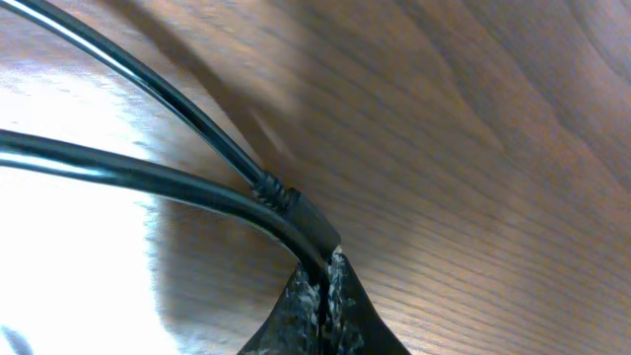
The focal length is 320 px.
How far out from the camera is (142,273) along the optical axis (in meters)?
0.083

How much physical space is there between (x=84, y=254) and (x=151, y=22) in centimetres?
5.8

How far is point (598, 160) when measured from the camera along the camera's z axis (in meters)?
0.122

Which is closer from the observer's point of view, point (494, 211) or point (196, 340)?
point (196, 340)

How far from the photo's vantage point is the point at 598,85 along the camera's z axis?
0.113m

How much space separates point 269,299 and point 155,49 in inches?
2.88

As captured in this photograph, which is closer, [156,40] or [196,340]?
[156,40]

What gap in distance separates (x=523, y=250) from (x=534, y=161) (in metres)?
0.035

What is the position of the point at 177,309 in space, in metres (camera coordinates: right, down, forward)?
(-0.037, 0.037, 0.088)

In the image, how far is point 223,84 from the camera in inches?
3.07

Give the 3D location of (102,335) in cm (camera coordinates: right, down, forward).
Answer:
(-5.6, 4.2, 8.4)

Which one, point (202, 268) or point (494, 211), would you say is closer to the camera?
point (202, 268)

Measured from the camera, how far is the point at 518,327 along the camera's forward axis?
0.432 feet

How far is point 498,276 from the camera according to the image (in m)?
0.121

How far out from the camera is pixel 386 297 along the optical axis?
0.108 meters

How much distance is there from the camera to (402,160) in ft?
0.319

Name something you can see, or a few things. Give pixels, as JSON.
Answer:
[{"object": "black cable", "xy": [308, 222]}]

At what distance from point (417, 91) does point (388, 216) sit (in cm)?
3.9
